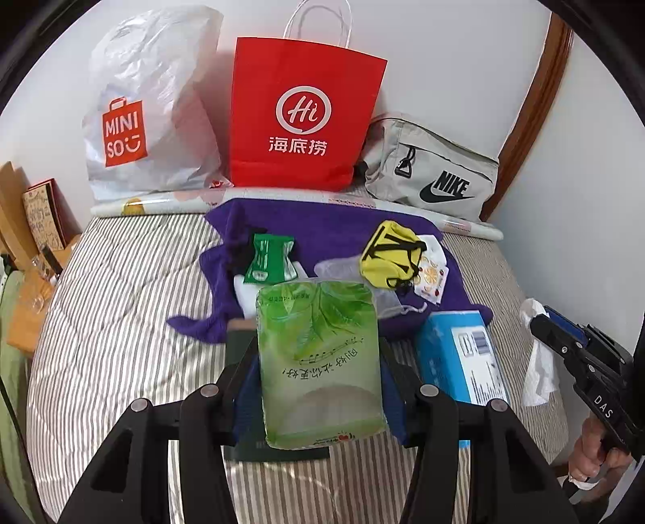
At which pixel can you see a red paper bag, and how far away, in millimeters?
(302,116), 324 millimeters

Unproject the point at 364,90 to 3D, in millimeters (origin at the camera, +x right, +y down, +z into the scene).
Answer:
(71, -294, 298)

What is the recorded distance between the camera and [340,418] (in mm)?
91

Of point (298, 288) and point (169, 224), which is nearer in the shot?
point (298, 288)

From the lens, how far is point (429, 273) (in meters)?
0.335

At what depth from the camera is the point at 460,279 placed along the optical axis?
1.113 ft

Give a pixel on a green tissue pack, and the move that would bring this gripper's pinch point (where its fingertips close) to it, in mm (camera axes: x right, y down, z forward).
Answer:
[320,362], offset (1, -1, -32)

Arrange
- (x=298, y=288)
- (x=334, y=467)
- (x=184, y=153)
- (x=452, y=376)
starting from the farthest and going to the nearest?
(x=184, y=153) → (x=452, y=376) → (x=334, y=467) → (x=298, y=288)

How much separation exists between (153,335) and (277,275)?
16.2cm

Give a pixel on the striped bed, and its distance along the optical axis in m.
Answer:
(121,323), 0.226 m

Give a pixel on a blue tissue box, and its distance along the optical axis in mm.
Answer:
(459, 355), 228 mm

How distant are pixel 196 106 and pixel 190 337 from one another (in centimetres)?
32.2

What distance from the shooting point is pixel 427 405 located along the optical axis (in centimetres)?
7.0

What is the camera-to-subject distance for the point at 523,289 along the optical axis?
1.743ft

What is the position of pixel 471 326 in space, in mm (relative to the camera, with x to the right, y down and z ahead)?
(184, 56, 255)

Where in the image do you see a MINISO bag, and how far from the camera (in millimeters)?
(148, 109), 210 millimeters

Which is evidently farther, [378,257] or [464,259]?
[464,259]

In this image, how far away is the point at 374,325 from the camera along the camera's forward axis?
0.370 ft

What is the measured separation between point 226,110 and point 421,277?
410mm

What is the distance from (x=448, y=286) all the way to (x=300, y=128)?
0.338m

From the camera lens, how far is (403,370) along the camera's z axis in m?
0.092

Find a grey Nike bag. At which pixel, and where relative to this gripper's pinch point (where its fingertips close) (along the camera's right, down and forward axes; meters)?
(435,173), offset (0.225, -0.239, 0.275)

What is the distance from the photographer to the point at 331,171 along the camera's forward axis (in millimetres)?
416
